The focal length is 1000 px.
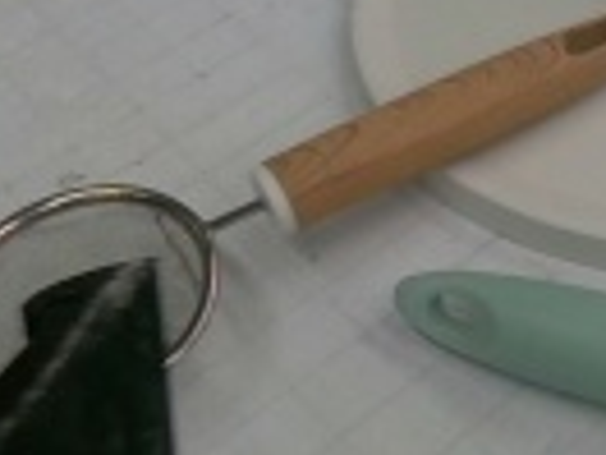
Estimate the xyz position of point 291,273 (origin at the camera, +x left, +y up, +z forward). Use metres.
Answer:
(0.002, -0.013, 0.274)

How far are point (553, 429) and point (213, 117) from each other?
14.9cm

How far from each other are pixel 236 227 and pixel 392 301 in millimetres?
53

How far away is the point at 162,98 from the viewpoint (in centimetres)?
33.0

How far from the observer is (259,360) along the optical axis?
0.843ft

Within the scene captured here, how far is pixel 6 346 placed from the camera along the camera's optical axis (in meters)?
0.270

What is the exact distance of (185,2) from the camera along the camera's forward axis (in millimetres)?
361

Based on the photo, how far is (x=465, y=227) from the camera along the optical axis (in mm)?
274

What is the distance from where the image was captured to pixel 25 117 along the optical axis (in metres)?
0.334

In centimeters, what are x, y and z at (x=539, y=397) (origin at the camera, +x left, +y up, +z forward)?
(-5.7, -4.1, 23.5)

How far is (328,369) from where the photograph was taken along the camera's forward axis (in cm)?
25.1

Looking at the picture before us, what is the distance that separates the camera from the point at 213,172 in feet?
0.999

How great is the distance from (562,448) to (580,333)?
28 mm

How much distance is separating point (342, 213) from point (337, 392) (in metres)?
0.059

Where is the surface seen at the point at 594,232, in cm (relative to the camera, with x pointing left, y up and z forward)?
(-7.5, -0.1, 25.1)

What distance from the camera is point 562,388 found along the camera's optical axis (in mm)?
227

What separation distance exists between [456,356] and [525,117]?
0.070 metres
